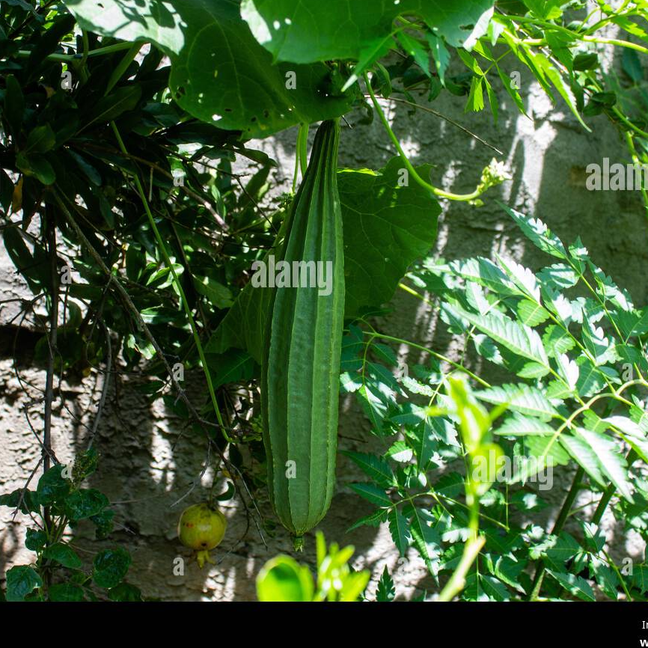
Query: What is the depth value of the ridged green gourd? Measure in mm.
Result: 757 millimetres
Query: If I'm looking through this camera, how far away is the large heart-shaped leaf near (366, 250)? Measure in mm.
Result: 901 millimetres
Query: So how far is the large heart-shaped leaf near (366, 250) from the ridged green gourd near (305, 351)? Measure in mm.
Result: 177 millimetres
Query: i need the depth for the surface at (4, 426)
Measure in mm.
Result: 1097 millimetres
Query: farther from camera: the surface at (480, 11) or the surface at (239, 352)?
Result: the surface at (239, 352)
